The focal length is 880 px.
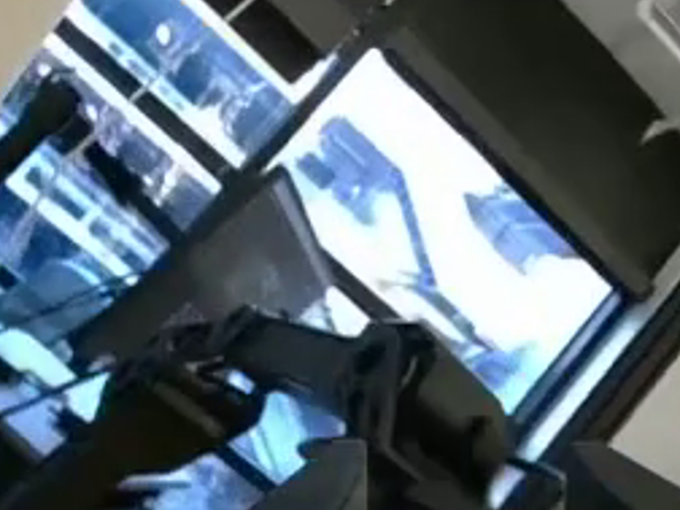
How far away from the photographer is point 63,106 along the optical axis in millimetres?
1327

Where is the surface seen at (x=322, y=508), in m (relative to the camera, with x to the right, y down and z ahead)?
(-0.002, 0.024, 0.082)

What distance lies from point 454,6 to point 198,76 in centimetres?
106.9

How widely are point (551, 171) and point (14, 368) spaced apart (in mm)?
2812

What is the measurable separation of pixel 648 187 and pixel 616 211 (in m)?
0.187

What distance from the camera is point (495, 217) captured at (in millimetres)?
3795

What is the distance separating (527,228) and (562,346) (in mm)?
561

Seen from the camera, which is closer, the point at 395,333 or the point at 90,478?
the point at 395,333

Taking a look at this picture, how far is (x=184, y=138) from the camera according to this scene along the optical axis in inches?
138.42

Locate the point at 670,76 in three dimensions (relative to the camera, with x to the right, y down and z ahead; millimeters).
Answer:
(1344, -720, 3544)

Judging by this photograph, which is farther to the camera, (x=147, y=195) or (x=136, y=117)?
(x=136, y=117)

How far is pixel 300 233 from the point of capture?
142.0 cm

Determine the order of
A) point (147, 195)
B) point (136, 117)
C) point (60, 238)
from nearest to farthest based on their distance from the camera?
1. point (147, 195)
2. point (60, 238)
3. point (136, 117)

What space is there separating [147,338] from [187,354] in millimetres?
769

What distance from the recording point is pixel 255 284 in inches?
57.32

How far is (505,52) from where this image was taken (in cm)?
365.7

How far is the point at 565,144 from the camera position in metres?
3.719

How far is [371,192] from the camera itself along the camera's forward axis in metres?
3.693

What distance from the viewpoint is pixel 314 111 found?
11.853 feet

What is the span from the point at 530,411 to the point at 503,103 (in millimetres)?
1345

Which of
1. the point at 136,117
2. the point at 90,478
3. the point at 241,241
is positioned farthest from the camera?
the point at 136,117

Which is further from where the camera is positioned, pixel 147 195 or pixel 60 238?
pixel 60 238

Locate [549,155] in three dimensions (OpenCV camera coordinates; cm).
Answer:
(88.7, -41.8, 370.2)
